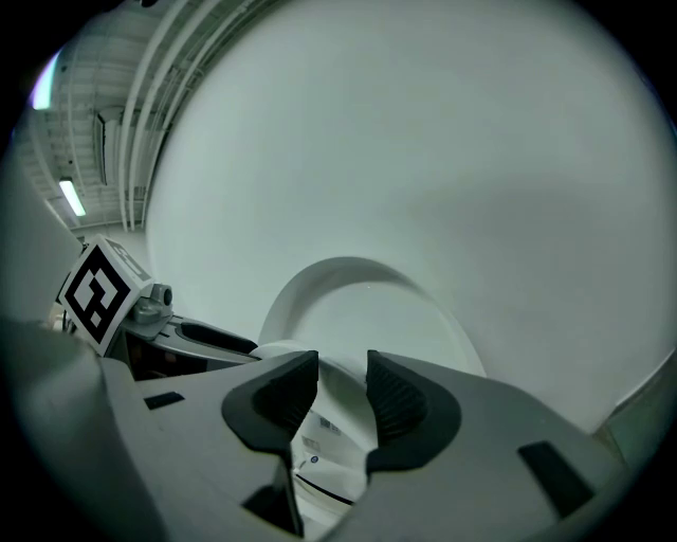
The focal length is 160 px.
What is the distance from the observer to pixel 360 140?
218mm

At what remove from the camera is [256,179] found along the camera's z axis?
0.33 m

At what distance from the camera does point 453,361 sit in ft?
0.50

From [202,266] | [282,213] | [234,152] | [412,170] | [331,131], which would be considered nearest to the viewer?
[412,170]

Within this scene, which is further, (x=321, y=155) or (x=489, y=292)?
(x=321, y=155)

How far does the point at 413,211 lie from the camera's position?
20.5 cm

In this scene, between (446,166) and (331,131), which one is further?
(331,131)

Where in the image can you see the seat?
(341,415)

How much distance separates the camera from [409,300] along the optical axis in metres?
0.19

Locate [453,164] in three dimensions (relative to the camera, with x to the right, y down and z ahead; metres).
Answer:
(0.153, -0.148, 0.171)

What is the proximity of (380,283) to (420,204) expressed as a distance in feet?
0.40

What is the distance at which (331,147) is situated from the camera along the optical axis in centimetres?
23.9

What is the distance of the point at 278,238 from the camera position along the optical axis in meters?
0.32

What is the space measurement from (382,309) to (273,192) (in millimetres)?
316

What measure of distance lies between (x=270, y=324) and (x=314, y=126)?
37.7 cm

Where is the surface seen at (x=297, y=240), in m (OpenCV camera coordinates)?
(-0.084, -0.059, 0.295)

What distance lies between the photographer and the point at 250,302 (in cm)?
37.4

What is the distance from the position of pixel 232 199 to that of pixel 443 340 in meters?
0.56
